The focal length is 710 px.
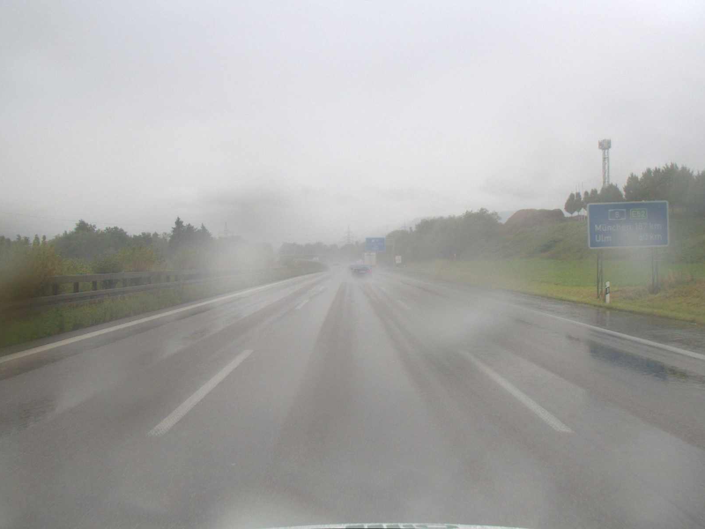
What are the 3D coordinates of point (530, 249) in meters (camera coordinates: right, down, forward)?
(8.09, -0.66, 32.11)

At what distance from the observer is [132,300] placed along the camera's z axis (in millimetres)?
21004

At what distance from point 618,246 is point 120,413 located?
91.4 feet

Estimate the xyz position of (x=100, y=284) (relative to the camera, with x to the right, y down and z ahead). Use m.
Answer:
(-7.58, 0.59, 21.54)

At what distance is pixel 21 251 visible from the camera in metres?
14.7

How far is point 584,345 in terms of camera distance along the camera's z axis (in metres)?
31.4

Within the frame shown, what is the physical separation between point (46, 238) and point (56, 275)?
32.6 inches

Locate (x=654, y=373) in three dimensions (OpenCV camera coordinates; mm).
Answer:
(12722, 4372, 29705)

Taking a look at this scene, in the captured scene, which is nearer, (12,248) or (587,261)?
(12,248)

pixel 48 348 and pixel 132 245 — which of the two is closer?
pixel 48 348

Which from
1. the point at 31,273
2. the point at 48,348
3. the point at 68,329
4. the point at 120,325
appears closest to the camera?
the point at 48,348

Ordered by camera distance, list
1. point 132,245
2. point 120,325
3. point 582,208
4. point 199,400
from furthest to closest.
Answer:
point 582,208 > point 132,245 > point 120,325 > point 199,400

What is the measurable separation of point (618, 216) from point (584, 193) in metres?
1.73

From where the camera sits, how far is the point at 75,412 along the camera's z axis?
23.5ft

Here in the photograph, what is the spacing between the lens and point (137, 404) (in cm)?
764

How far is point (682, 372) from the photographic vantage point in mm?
30437

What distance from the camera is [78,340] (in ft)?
46.0

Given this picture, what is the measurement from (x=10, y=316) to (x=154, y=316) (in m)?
6.16

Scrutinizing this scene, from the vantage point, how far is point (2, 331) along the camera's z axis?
43.0ft

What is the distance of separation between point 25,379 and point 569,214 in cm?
2669

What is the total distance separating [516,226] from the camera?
106 feet

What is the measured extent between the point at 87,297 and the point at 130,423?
11841mm
